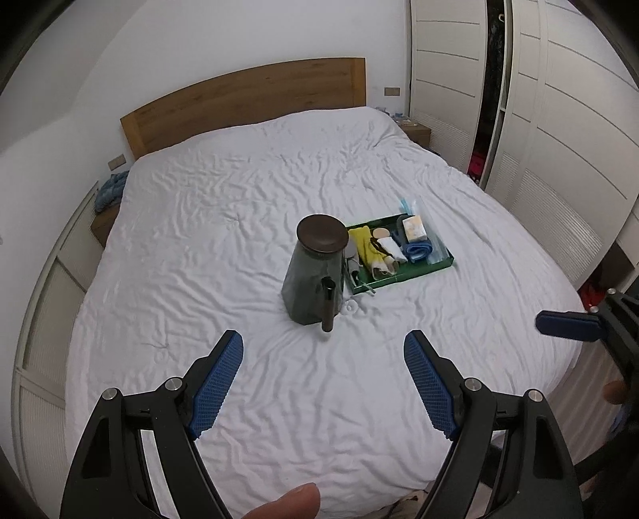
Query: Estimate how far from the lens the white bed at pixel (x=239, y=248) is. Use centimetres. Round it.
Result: 69 centimetres.
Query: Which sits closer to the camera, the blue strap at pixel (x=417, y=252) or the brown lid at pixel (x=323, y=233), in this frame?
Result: The brown lid.
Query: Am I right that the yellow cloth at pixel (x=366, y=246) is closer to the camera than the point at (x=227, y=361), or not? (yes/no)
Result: No.
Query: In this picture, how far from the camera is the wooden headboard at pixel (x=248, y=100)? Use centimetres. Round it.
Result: 133 centimetres.
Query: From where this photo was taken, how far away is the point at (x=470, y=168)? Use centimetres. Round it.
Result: 151 centimetres.
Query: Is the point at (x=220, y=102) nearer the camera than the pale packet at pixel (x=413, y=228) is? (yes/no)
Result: No.
